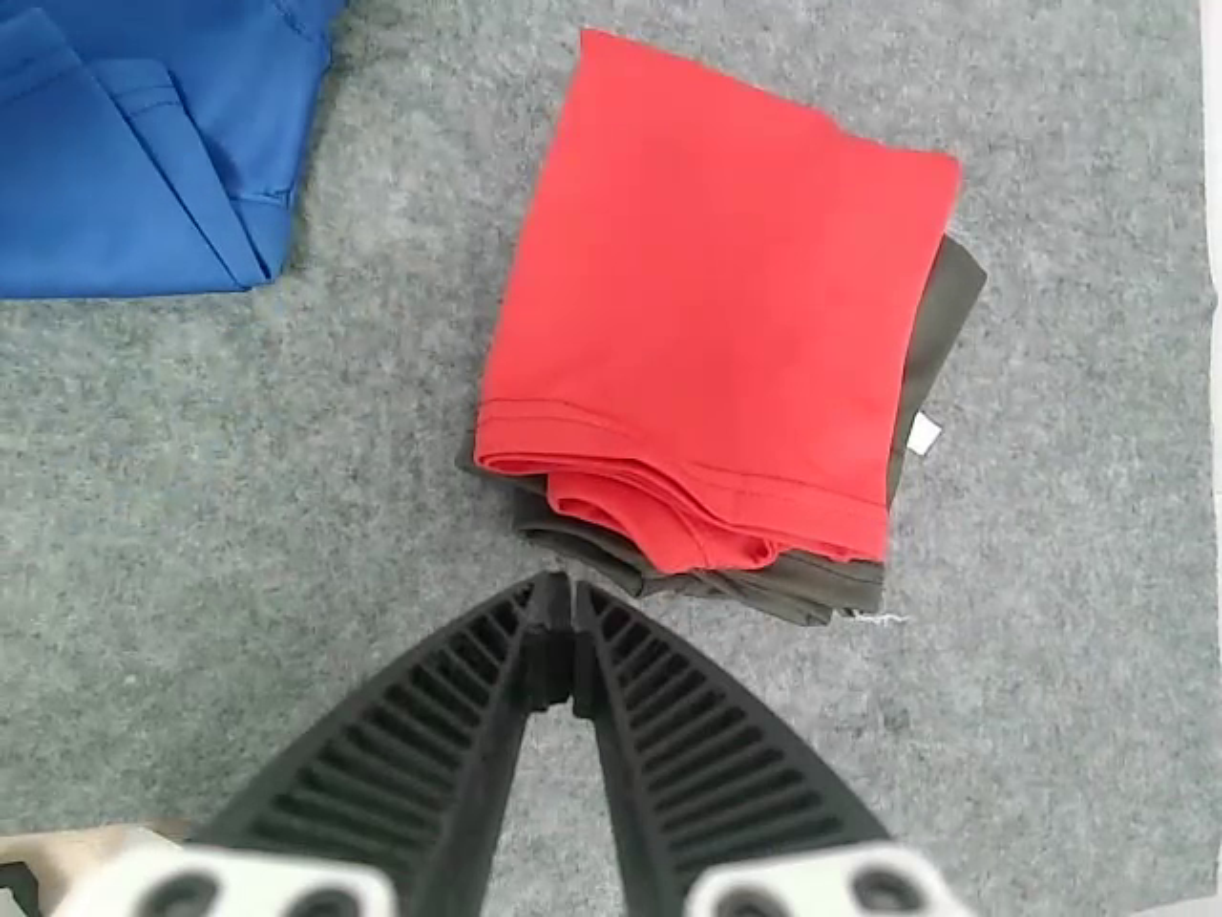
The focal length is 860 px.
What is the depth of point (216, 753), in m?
0.26
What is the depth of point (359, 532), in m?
0.28
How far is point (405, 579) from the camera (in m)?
0.29
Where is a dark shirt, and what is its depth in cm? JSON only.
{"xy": [936, 363], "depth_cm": 33.6}
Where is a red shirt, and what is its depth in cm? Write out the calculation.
Pixel: (716, 306)
Endpoints: (640, 594), (799, 105)
Size in the image = sqrt((799 - 640)^2 + (594 - 105)^2) = 514 px
Real size ≈ 18.6 cm
Depth = focal length * real size / size in the image = 860 * 18.6 / 514 = 31.1 cm
